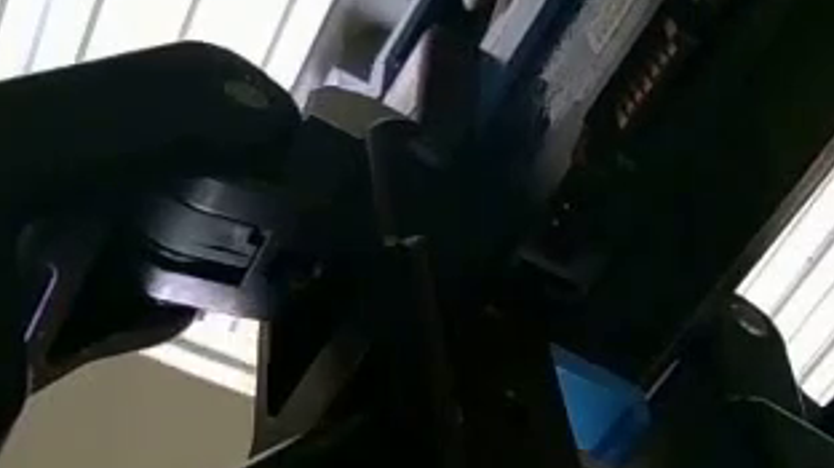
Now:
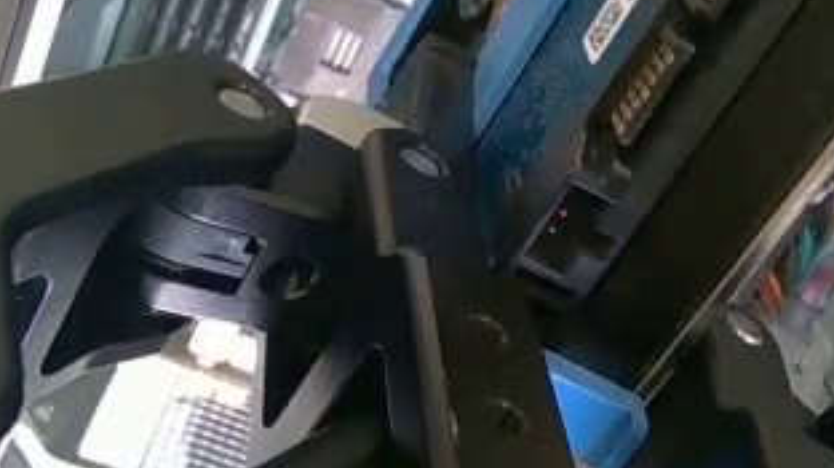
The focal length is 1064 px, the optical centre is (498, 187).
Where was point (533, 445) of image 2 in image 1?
on the gripper
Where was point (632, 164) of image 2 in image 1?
moved
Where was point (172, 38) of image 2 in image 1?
out of view
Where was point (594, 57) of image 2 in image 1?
moved
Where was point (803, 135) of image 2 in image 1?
moved
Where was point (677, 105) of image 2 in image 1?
moved
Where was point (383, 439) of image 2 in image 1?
on the gripper
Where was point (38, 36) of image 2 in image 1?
out of view
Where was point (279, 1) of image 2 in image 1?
out of view
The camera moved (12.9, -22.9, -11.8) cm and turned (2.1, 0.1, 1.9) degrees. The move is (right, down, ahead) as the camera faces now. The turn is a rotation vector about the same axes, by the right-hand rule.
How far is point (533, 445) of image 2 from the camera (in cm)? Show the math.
Same point in image 1: it moves with the camera, so can't triangulate
Depth by eye ~ 8.2 cm
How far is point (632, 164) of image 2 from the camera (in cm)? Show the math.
Same point in image 1: it moved, so can't triangulate
Depth by eye ~ 11.3 cm
